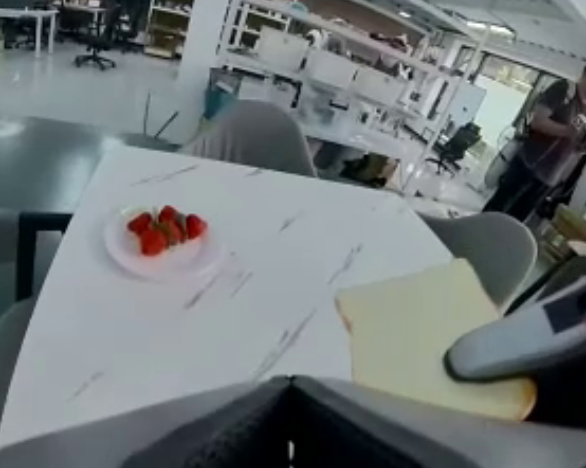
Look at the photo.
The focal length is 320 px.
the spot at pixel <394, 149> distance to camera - 287.6 cm
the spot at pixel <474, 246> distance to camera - 95.6 cm
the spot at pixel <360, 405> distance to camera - 8.5 cm
